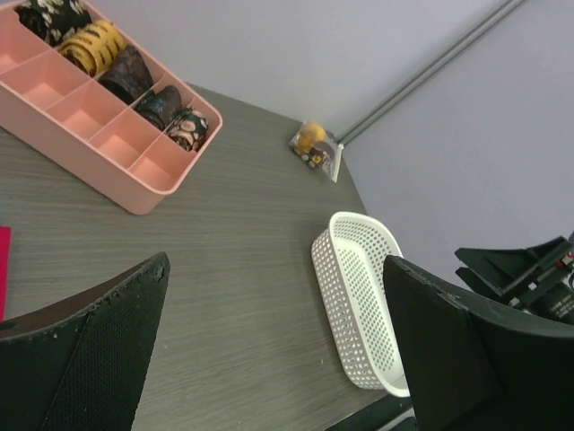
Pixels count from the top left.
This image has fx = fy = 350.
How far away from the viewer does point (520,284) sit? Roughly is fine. 43 cm.
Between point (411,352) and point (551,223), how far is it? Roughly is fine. 79 cm.
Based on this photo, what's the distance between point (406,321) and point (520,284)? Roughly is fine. 40 cm.
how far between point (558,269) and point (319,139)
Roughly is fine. 59 cm.
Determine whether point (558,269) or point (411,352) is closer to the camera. Point (411,352).
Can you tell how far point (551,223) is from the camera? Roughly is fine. 72 cm.
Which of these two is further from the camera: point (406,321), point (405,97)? Point (405,97).
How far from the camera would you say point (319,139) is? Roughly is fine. 89 cm.
